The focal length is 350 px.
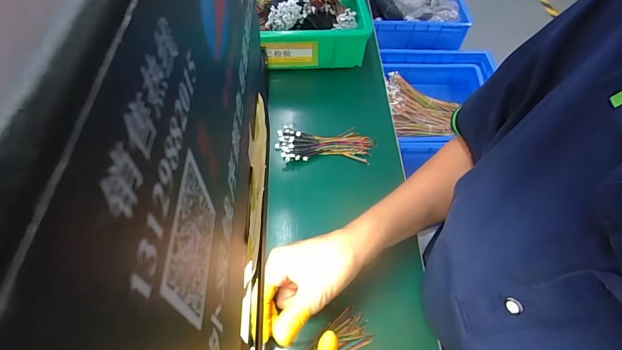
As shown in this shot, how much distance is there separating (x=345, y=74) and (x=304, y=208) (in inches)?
10.24

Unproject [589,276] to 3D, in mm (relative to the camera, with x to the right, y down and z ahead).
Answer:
(154, 56, 195)

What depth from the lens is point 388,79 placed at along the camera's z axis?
1072 mm

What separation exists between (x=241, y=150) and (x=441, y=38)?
46.69 inches

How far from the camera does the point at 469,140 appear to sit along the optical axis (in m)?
0.388

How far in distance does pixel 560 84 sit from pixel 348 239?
0.203 metres

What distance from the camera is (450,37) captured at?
1.226 meters

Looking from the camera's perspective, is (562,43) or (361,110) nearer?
(562,43)

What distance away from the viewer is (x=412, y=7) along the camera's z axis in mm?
1265

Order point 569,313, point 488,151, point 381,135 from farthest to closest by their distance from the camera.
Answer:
point 381,135 → point 488,151 → point 569,313

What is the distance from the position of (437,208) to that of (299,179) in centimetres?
17.5

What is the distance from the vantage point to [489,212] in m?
0.270

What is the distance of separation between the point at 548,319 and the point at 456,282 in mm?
71

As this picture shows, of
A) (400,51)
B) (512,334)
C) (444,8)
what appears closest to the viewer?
(512,334)

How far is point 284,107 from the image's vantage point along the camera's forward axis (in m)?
0.551

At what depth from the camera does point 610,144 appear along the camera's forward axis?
201mm

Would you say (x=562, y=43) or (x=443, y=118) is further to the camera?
(x=443, y=118)

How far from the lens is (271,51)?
0.549 metres

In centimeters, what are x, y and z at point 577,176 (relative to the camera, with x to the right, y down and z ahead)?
(16.0, 0.1, 21.3)

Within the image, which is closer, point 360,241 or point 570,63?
point 570,63

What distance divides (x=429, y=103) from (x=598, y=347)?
0.942 metres

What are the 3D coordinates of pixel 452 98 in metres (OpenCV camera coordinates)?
(0.435, -0.235, 1.086)

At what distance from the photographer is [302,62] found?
1.877ft
